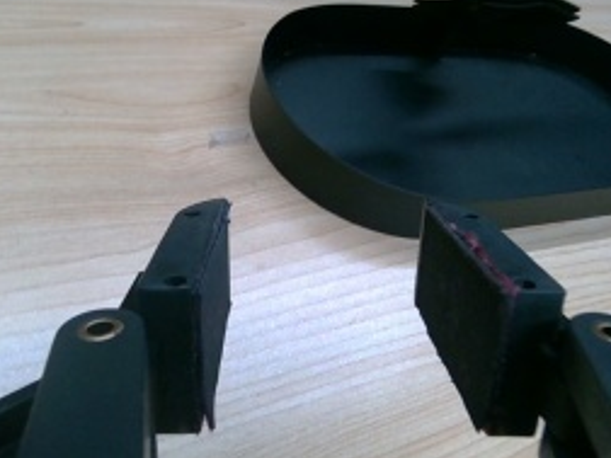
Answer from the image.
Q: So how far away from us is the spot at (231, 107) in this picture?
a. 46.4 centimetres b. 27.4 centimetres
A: b
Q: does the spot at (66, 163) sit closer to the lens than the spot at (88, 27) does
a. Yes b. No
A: a
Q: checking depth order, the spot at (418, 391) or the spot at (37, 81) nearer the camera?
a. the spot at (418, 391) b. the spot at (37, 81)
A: a
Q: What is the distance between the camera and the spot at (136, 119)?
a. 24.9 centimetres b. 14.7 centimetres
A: a
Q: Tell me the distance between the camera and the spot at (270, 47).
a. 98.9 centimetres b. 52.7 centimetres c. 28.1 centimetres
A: c
